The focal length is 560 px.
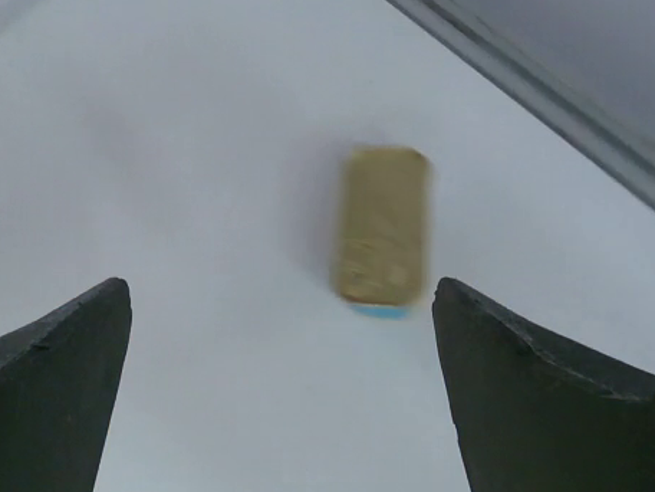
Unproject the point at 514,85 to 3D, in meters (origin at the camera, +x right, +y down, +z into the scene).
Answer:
(0.138, -0.119, 0.421)

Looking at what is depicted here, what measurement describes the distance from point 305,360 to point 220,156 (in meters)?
0.170

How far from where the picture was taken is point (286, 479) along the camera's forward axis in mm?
347

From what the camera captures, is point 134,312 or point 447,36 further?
point 447,36

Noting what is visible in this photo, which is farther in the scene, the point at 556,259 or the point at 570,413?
the point at 556,259

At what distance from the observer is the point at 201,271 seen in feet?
1.310

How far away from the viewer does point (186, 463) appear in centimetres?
35.8

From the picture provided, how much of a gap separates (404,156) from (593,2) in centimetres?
17.0

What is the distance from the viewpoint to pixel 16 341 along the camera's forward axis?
9.5 cm

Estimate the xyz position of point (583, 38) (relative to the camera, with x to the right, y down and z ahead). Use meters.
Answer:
(0.183, -0.149, 0.409)

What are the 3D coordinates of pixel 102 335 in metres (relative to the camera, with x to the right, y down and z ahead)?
(-0.050, 0.020, 0.123)

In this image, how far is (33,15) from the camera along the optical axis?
0.510 meters

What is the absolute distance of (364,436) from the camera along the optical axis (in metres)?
0.350

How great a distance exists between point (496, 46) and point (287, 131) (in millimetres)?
174

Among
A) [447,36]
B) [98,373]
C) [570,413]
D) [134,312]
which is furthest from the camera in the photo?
[447,36]

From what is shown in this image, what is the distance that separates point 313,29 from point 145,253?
22.7 centimetres

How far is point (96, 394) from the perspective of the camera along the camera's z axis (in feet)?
0.391

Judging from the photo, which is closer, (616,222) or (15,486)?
(15,486)

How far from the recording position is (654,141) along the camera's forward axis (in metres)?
0.401

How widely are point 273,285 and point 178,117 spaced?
0.166 m

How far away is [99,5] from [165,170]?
20.0cm

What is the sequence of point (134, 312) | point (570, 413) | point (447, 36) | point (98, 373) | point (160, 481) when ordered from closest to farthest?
point (570, 413), point (98, 373), point (160, 481), point (134, 312), point (447, 36)

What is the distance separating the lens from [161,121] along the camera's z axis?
0.446 metres
